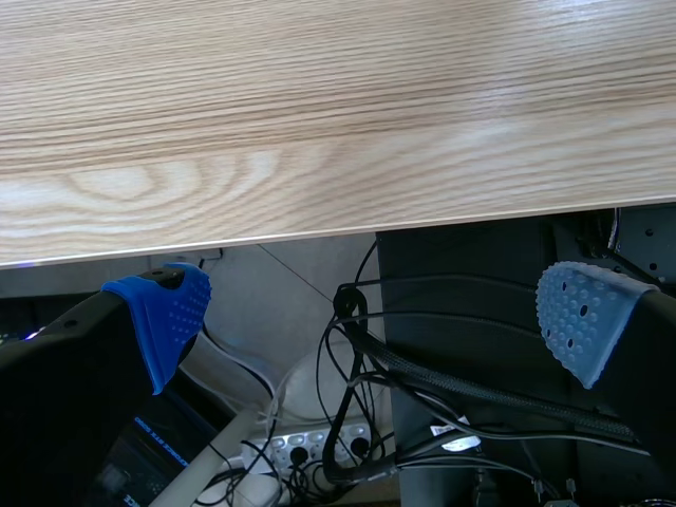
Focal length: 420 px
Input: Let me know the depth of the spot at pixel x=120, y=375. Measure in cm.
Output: 8.1 centimeters.
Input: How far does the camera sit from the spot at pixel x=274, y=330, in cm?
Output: 93.4 centimeters.
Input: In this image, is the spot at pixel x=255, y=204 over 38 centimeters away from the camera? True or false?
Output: False.
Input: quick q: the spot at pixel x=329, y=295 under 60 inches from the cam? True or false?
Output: True.
